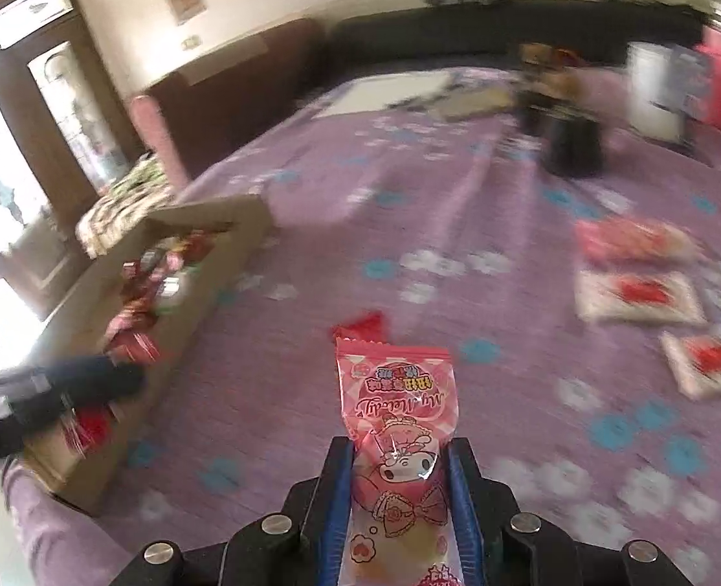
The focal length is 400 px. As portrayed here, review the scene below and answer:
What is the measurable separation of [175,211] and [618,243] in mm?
426

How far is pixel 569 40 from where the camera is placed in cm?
105.3

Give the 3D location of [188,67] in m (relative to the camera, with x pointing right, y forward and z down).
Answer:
(-0.654, 1.227, -0.863)

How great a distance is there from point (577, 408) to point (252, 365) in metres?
0.196

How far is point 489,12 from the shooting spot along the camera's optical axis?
116.2 cm

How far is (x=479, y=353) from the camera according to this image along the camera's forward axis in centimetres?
20.9

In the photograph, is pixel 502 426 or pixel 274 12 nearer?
pixel 502 426

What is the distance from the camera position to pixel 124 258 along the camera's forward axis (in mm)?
412

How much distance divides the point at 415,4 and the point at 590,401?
183.6cm

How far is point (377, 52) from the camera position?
144.4 cm

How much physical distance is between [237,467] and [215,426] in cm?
3.6

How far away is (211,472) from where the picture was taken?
19.9 cm

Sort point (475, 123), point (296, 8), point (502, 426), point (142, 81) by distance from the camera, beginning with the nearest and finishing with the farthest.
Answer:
point (502, 426), point (475, 123), point (296, 8), point (142, 81)

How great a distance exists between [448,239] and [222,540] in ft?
0.802

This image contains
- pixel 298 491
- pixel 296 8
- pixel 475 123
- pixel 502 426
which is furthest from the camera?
pixel 296 8

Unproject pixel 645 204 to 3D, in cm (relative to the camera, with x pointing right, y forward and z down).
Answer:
(22.5, 25.6, -8.0)

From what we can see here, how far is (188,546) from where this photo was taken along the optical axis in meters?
0.167

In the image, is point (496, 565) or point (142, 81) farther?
point (142, 81)

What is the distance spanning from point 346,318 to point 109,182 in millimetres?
3390

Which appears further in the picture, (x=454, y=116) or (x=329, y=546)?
(x=454, y=116)

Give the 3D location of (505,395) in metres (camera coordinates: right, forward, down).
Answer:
(0.073, 0.186, 0.051)

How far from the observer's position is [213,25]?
1.933 m

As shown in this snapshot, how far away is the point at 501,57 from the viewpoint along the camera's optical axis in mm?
1212
